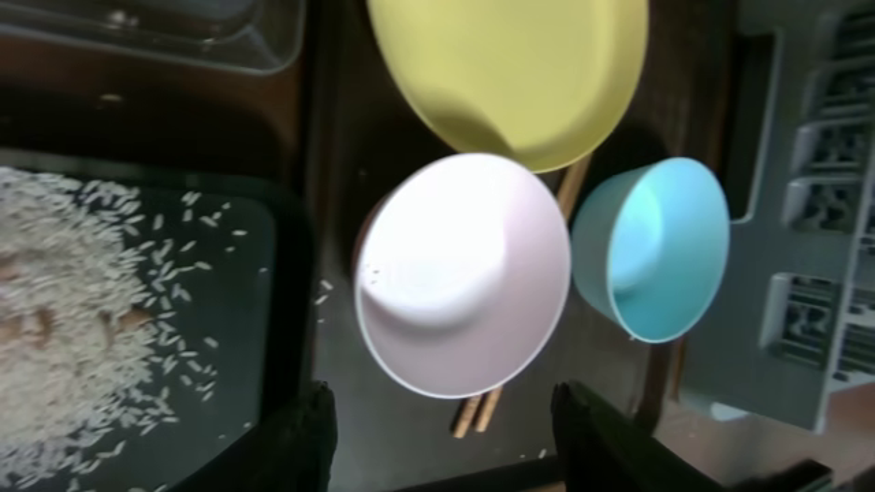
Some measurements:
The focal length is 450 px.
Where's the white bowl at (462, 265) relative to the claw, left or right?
right
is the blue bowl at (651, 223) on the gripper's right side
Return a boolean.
true
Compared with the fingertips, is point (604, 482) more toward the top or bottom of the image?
bottom
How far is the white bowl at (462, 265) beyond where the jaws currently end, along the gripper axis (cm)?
roughly 15.7 cm
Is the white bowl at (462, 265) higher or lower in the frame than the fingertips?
higher
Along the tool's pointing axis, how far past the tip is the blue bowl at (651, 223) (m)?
roughly 0.232 m
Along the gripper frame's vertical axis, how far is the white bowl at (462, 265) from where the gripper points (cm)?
5.2 cm down
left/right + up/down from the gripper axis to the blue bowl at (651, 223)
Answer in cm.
15.6 cm right / 5.7 cm down
